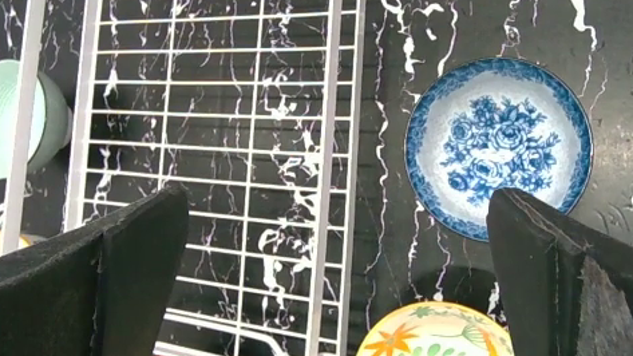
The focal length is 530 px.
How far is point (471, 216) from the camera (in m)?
0.35
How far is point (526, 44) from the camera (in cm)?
38.7
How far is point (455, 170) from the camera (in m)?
0.38
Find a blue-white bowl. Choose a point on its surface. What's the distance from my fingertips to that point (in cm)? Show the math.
Where the fingertips would meet: pixel (337, 196), depth: about 14.9 cm
Blue-white bowl: pixel (497, 125), depth: about 37.6 cm
Ahead = object depth - fingertip depth = 37.6 - 14.9 = 22.7 cm
Right of the fingertips: about 10.1 cm
Down from the fingertips: about -2.6 cm
Total distance = sqrt(ahead^2 + right^2 + down^2) = sqrt(22.7^2 + 10.1^2 + (-2.6)^2) = 25.0 cm
